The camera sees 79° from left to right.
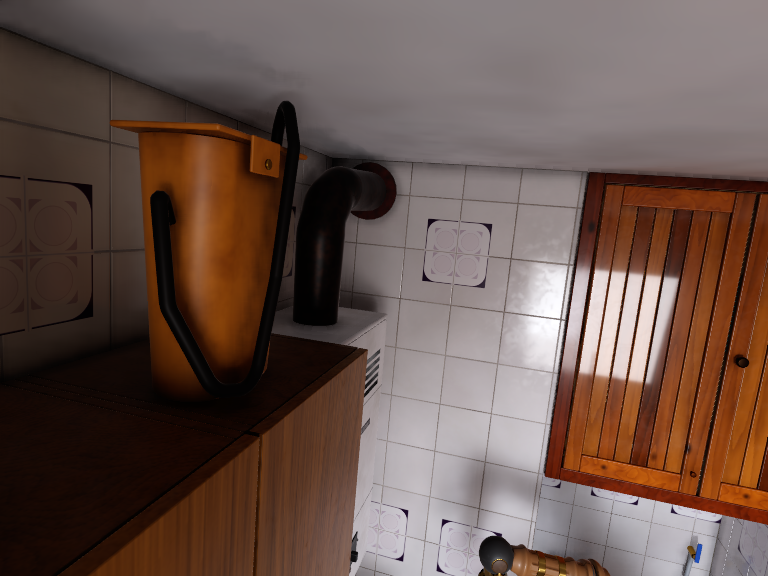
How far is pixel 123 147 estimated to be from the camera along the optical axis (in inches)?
25.93

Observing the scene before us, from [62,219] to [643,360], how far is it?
4.179 feet

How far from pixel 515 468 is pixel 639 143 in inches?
37.16

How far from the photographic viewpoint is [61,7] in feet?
1.40

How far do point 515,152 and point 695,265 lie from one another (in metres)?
0.56

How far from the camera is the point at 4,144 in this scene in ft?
1.67

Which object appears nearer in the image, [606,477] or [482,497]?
[606,477]

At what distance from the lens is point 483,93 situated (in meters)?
0.58

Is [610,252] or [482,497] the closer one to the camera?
[610,252]

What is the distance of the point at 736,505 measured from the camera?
3.896 ft

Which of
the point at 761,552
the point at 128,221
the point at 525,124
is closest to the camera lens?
the point at 128,221

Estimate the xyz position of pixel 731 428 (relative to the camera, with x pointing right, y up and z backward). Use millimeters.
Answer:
(871, -352, -1163)

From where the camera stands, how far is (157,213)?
17.32 inches

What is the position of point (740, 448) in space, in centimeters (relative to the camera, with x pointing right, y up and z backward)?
(89.7, -40.4, -116.9)

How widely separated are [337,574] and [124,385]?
49.1 centimetres

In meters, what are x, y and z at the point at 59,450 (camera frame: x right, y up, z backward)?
(-0.282, -0.141, -0.404)

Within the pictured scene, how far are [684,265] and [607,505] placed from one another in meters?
1.25

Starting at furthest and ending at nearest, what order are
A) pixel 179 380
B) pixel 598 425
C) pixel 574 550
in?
pixel 574 550
pixel 598 425
pixel 179 380

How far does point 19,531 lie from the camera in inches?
11.99

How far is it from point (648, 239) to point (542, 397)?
19.64 inches

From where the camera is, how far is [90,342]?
645 millimetres

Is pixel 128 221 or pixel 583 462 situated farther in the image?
pixel 583 462

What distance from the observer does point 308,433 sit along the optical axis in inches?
22.84
